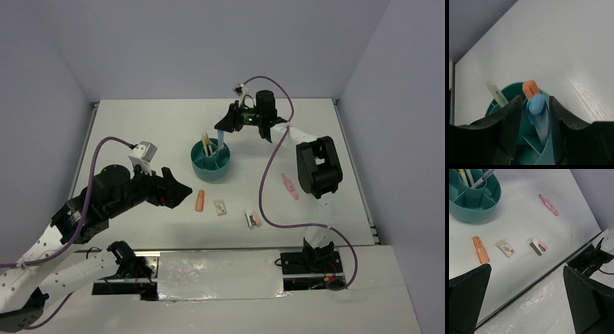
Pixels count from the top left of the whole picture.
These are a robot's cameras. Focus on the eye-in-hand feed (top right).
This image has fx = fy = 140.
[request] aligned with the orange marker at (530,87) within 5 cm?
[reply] Yep
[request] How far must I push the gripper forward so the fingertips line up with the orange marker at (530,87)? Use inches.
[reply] Approx. 1.6 in
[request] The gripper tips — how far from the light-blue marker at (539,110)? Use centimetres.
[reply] Approx. 4.0 cm
